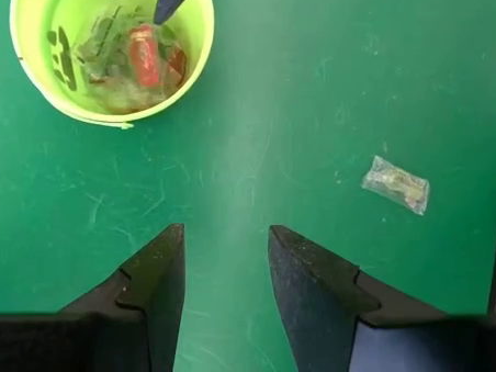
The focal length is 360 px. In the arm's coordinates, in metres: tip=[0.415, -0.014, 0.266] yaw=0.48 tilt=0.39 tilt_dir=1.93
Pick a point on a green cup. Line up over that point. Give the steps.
Green cup: at (57, 3)
Where the gripper would land: (194, 206)
Offset right in the image: about -0.118 m
Offset up in the image: about 0.175 m
Image right, in the arm's axes = (cos(yaw), sin(yaw)) = (cos(0.48), sin(0.48)) = (0.887, 0.462)
Image up, in the arm's axes = (-sin(yaw), cos(yaw)) = (-0.462, 0.887)
Move = offset right * image right + offset up * image up = -0.118 * (0.887, 0.462) + 0.175 * (-0.462, 0.887) = (-0.186, 0.101) m
Target = tip + move = (0.415, -0.014) + (-0.186, 0.101) = (0.229, 0.087) m
Distance to move = sqrt((-0.186)^2 + 0.101^2) = 0.212 m
Lined up before the move (within 0.02 m)? 0.212 >= 0.02, so no
